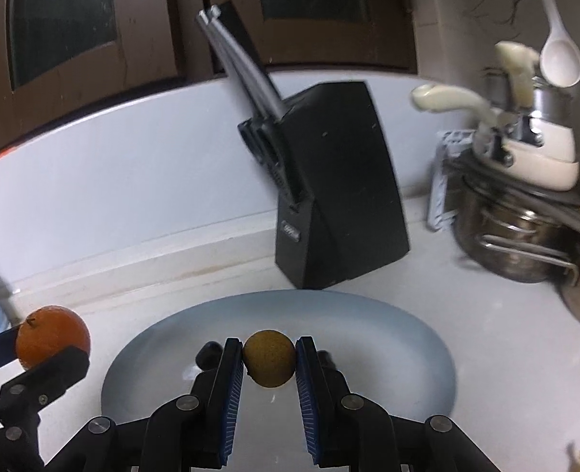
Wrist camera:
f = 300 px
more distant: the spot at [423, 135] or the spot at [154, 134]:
the spot at [423, 135]
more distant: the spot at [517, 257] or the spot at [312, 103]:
the spot at [517, 257]
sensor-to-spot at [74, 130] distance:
275 mm
